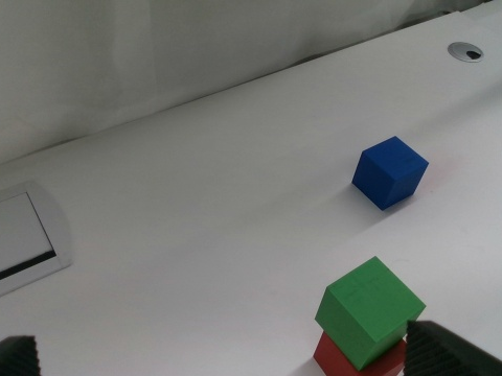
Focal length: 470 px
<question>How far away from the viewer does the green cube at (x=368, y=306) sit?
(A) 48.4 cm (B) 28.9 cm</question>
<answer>B</answer>
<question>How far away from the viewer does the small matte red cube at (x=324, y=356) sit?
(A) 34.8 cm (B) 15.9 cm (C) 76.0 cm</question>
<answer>A</answer>
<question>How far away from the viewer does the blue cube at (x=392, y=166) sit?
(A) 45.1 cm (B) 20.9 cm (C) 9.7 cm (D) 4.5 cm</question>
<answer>A</answer>
